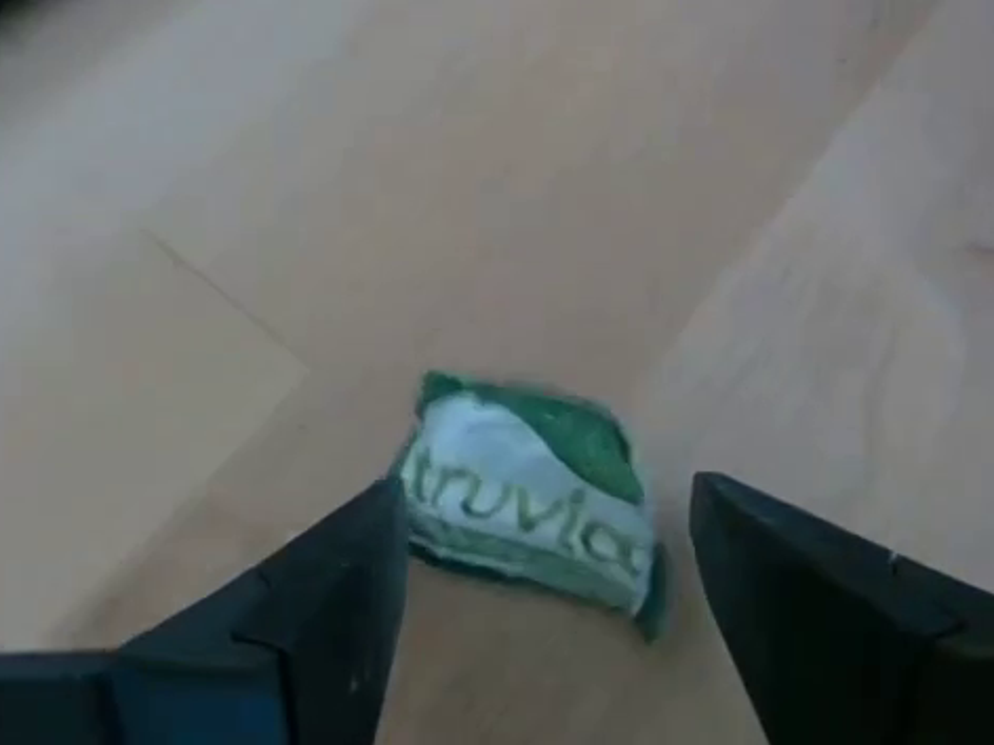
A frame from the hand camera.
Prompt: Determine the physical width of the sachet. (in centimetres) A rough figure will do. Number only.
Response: 4

